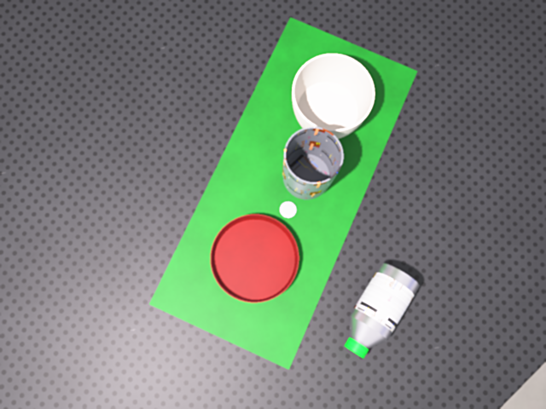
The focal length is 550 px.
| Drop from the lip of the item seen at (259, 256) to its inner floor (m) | 0.017 |
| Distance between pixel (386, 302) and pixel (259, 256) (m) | 0.184 |
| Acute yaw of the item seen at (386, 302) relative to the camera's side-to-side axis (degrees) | 57 |
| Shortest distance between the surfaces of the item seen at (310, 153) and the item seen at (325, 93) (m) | 0.013 |
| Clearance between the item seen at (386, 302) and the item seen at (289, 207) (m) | 0.139 |
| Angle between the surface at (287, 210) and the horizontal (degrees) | 0 |
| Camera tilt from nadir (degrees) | 11 |
